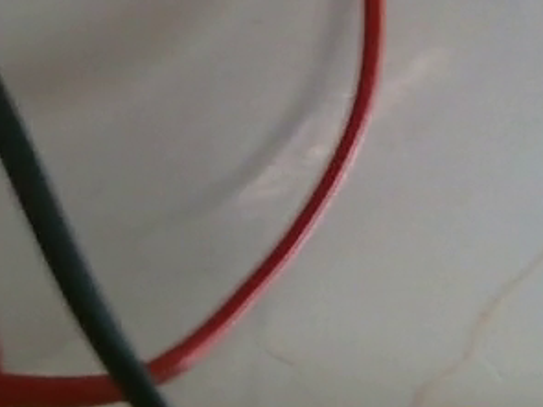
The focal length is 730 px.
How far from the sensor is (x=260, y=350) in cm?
12.4

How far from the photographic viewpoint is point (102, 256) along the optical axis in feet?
0.357

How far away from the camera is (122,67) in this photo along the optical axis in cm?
10.2

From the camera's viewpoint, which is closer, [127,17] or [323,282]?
[127,17]

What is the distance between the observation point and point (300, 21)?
4.35 inches

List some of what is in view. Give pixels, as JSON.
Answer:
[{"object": "black strand", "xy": [21, 162]}]

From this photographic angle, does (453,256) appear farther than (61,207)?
Yes

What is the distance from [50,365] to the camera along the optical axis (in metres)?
0.110

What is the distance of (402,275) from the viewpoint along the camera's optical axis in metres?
0.131

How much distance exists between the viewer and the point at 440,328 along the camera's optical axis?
13.8 cm

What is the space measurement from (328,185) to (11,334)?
54 millimetres

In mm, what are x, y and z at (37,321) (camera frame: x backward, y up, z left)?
(-107, -17, 35)

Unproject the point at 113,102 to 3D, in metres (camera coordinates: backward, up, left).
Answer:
(-0.103, 0.015, 0.023)

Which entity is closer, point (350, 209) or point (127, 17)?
point (127, 17)

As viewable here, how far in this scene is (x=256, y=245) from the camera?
0.118 meters

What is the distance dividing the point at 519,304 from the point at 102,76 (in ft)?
0.304
